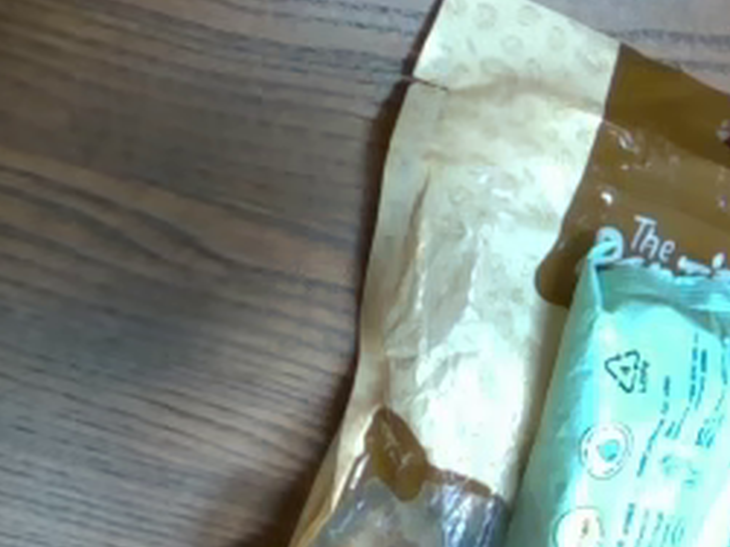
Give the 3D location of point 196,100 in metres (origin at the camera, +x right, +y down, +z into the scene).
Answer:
(-0.041, -0.041, 0.222)

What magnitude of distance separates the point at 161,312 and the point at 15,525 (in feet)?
0.243

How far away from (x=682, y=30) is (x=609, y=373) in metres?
0.086

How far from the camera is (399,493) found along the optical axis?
8.82 inches

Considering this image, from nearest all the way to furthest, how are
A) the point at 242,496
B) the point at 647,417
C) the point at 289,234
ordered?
the point at 647,417 → the point at 289,234 → the point at 242,496

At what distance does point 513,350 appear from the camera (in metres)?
0.218

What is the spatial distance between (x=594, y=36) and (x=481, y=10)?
0.094ft

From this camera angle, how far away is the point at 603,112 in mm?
223

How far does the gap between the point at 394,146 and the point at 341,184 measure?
2.0 centimetres

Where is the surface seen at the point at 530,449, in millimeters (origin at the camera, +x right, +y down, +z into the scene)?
(36, 39, 217)

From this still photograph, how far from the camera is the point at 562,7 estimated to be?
22.6cm

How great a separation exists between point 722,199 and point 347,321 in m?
0.094

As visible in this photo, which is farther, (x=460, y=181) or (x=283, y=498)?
(x=283, y=498)

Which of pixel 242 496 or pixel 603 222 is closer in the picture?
pixel 603 222

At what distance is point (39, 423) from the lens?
24.3 cm

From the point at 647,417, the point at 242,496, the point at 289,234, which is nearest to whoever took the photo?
the point at 647,417

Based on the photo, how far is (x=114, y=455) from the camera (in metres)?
0.249

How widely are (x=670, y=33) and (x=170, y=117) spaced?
121 mm

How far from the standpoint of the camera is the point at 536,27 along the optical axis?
224mm

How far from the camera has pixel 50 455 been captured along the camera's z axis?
0.247 m

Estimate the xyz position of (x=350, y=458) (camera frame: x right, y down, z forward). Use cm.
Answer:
(-0.4, 4.5, 23.6)

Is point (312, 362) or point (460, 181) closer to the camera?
point (460, 181)

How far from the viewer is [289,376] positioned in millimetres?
248
